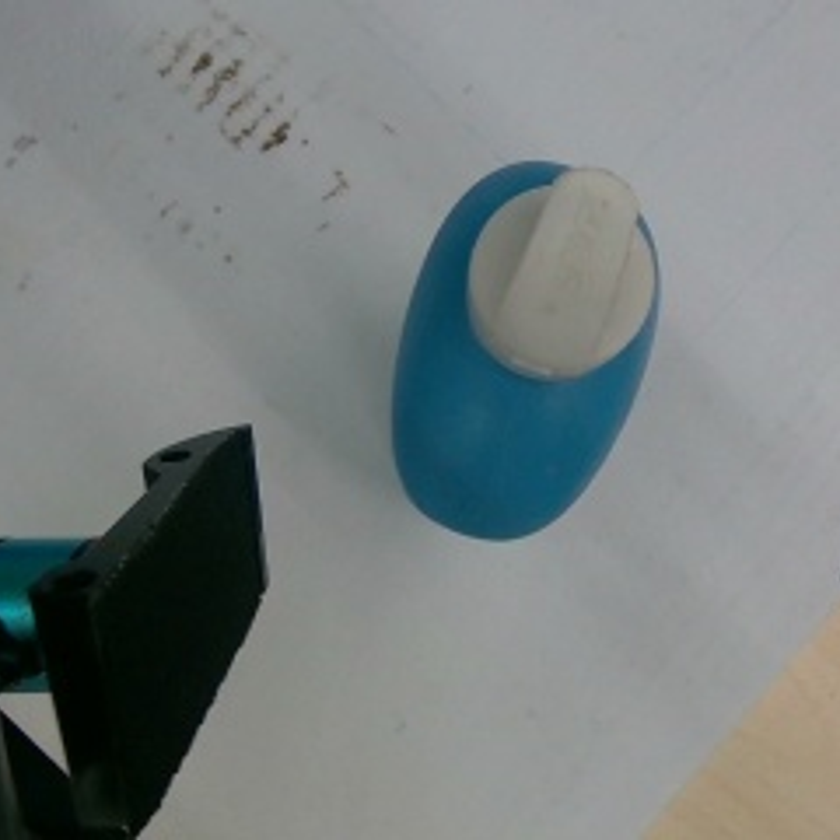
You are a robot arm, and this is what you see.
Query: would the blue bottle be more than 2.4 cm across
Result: Yes.
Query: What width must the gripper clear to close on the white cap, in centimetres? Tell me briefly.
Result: Around 3 cm, I'd say.
